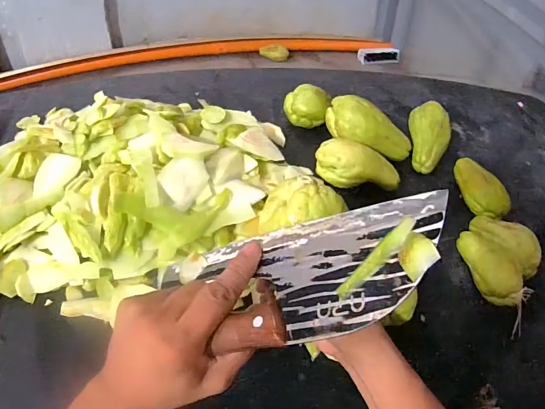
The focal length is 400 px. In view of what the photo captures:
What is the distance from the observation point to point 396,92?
0.811m

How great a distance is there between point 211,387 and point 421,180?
496mm

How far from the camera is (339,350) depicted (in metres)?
0.331

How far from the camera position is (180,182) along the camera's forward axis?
454mm

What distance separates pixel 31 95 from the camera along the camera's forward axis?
0.710 m

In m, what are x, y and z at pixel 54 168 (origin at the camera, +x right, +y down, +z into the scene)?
(-0.286, -0.054, 0.480)

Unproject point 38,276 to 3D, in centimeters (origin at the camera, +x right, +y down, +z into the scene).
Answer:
(-26.1, 7.9, 39.2)

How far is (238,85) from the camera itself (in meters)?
0.771

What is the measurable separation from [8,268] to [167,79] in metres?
0.511

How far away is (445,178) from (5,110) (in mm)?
824

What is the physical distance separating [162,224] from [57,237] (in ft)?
0.402

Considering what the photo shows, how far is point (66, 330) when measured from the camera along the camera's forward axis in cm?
36.9

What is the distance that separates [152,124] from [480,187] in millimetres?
478

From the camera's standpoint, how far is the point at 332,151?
0.530m

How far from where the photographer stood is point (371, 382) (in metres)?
0.316

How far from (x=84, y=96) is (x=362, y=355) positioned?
65.4 centimetres

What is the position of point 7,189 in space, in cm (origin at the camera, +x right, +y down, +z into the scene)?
(-34.2, -2.8, 44.6)

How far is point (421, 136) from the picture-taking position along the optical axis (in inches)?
24.73
